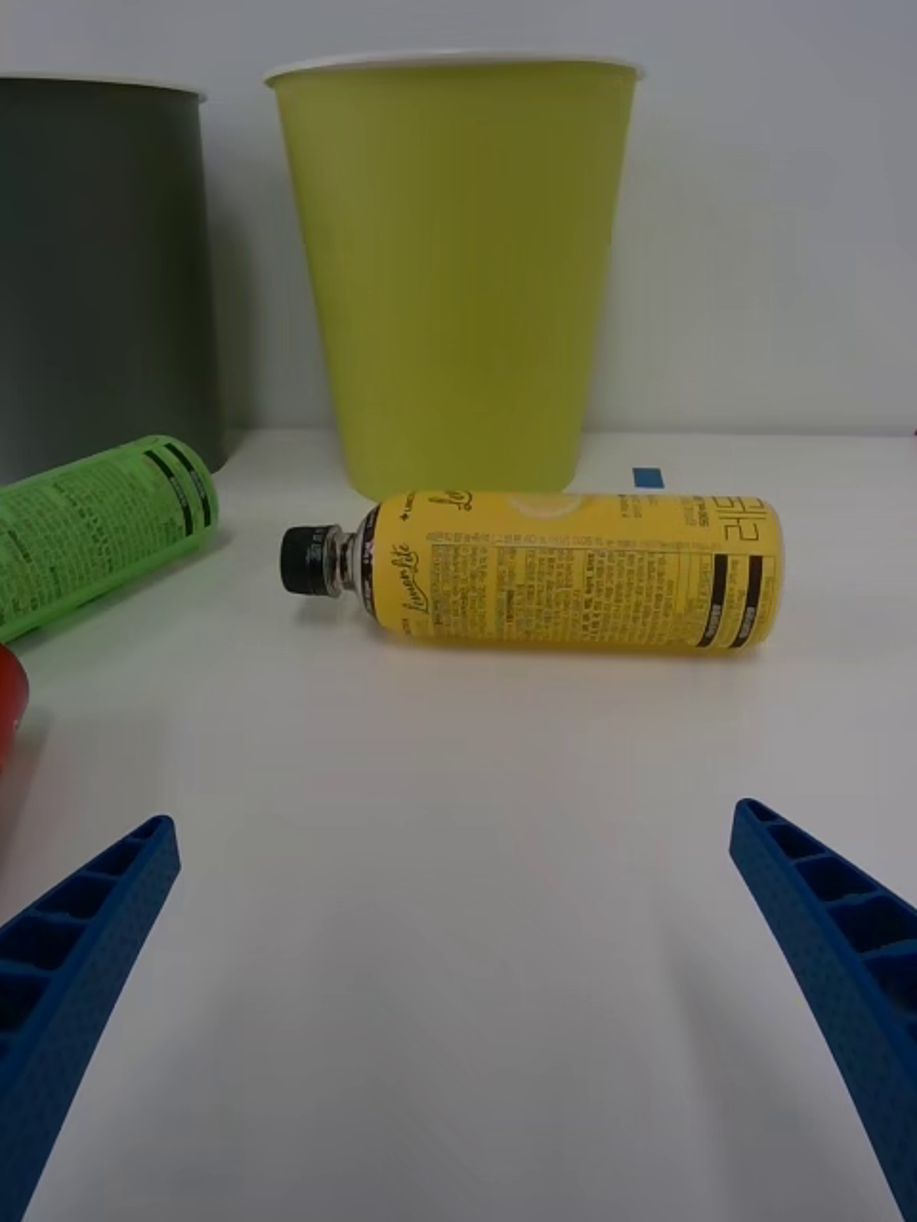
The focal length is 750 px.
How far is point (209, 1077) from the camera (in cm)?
17.6
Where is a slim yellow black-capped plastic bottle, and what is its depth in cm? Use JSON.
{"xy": [564, 568], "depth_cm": 29.5}
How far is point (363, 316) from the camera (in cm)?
41.0
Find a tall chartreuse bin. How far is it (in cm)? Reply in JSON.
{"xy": [461, 270], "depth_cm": 38.4}
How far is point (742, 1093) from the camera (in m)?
0.171
